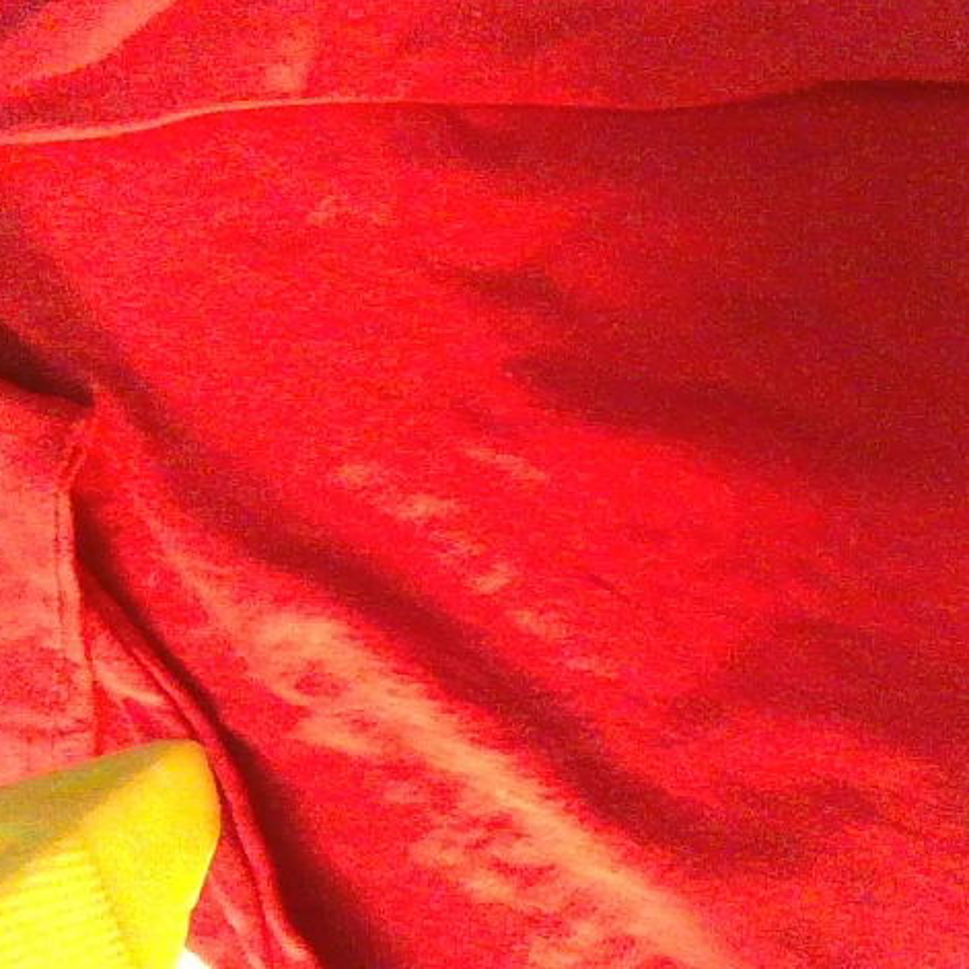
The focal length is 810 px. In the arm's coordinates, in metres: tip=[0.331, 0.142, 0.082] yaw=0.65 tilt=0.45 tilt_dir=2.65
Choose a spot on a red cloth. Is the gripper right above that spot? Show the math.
Red cloth: pixel (593, 505)
Going straight down, the gripper lands at: (661, 640)
Error right in the image ≈ -0.013 m
Error up in the image ≈ 0.026 m
Image right, in the arm's axes = (cos(yaw), sin(yaw)) = (cos(0.65), sin(0.65)) = (0.796, 0.605)
Image up, in the arm's axes = (-sin(yaw), cos(yaw)) = (-0.605, 0.796)
Move = error right * image right + error up * image up = -0.013 * (0.796, 0.605) + 0.026 * (-0.605, 0.796) = (-0.026, 0.013) m
New position = tip + move = (0.331, 0.142) + (-0.026, 0.013) = (0.305, 0.155) m
Length of the move = sqrt((-0.026)^2 + 0.013^2) = 0.029 m
Lined up (within 0.02 m)? 0.029 >= 0.02, so no
